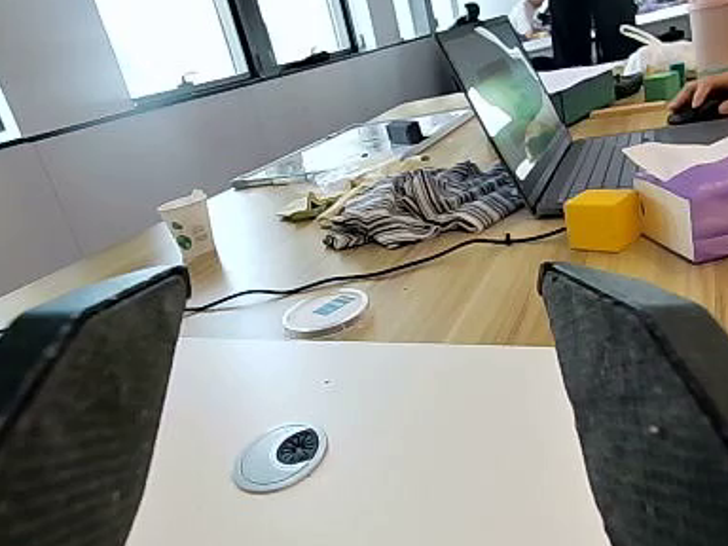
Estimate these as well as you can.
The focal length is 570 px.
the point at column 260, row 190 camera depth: 132.0 centimetres
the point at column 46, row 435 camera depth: 6.2 centimetres
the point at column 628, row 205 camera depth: 53.4 centimetres
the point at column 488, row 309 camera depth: 52.1 centimetres
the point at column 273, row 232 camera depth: 93.7 centimetres
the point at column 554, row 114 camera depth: 93.8 centimetres
